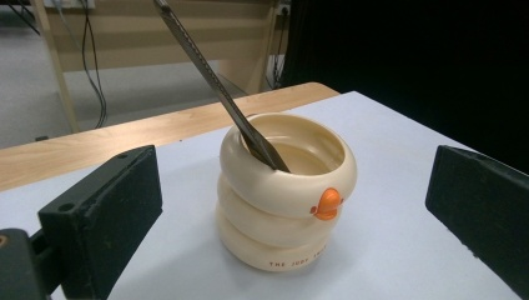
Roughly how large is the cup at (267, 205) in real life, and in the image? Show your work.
True size ≈ 12.6 cm
Endpoints: (242, 259), (310, 119)
Size in pixels = √((310 − 242)² + (259 − 119)²) = 156 px
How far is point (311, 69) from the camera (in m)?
1.46
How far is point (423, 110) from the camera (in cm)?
111.9
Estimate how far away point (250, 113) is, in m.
0.46
